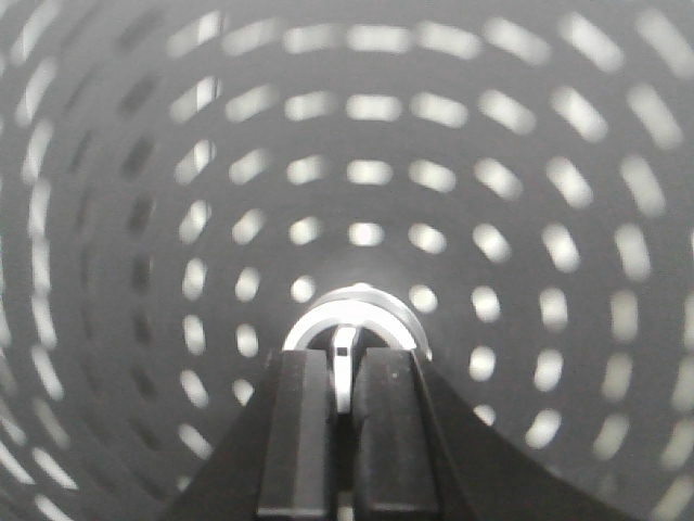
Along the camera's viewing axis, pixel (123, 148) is 135 millimetres out.
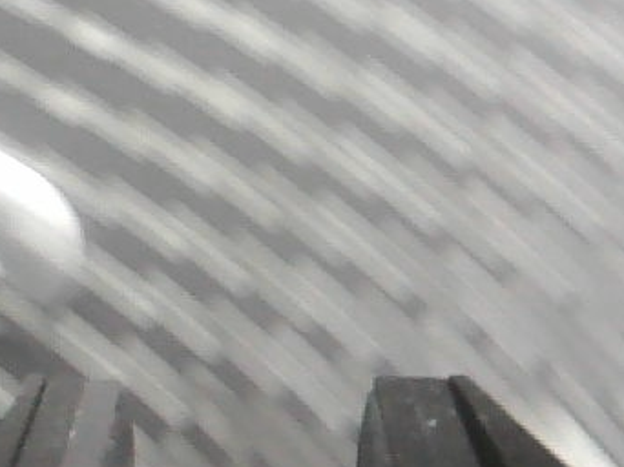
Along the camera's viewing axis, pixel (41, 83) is 193 millimetres out.
